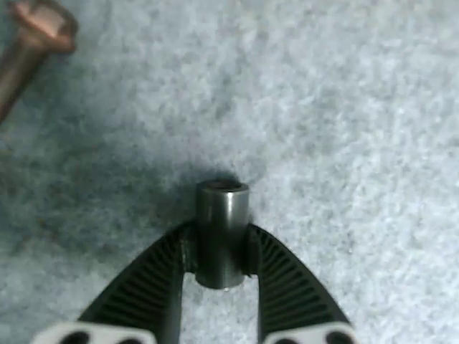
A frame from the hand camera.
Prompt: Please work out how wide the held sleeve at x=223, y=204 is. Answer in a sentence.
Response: The real width of the held sleeve at x=223, y=204 is roughly 0.016 metres.

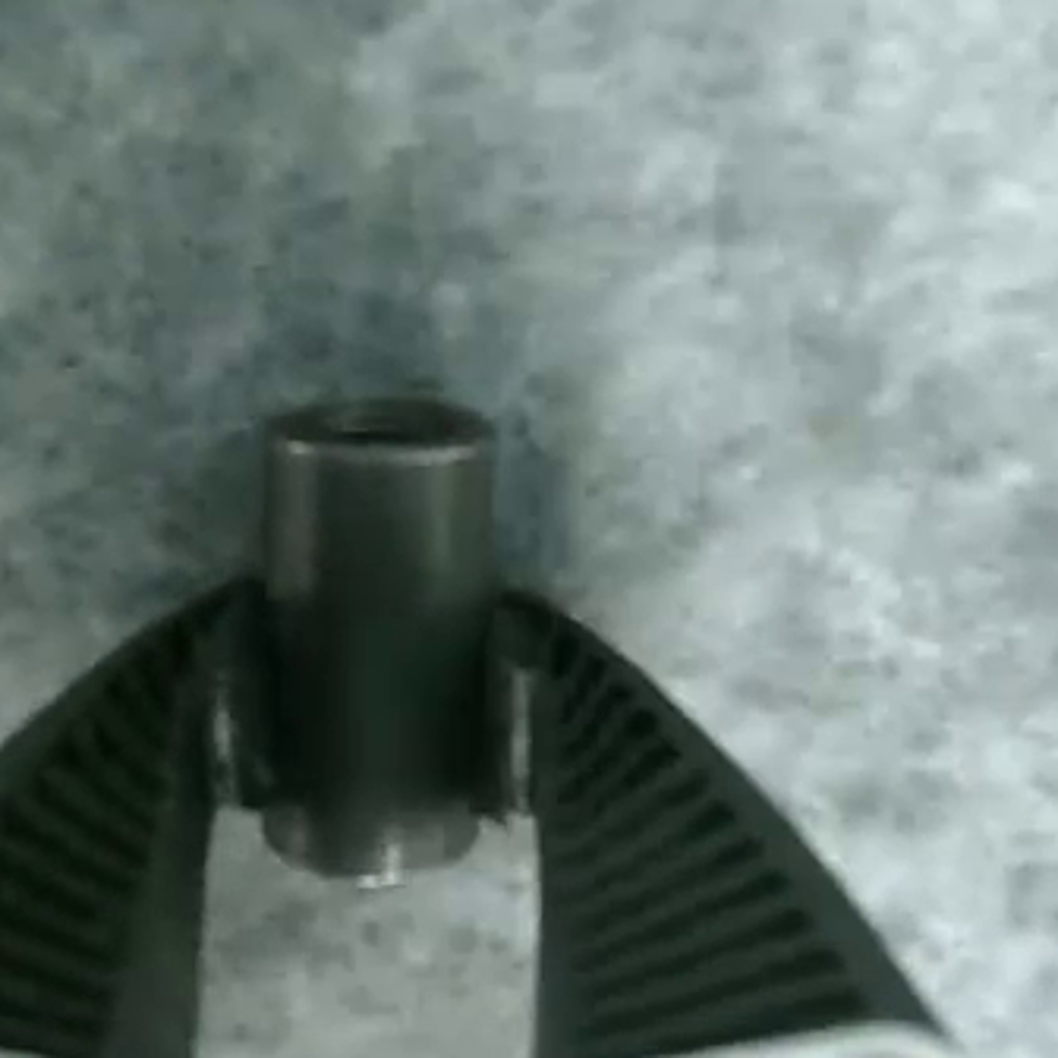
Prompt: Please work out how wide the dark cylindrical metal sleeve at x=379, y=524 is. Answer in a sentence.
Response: The real width of the dark cylindrical metal sleeve at x=379, y=524 is roughly 0.016 metres.

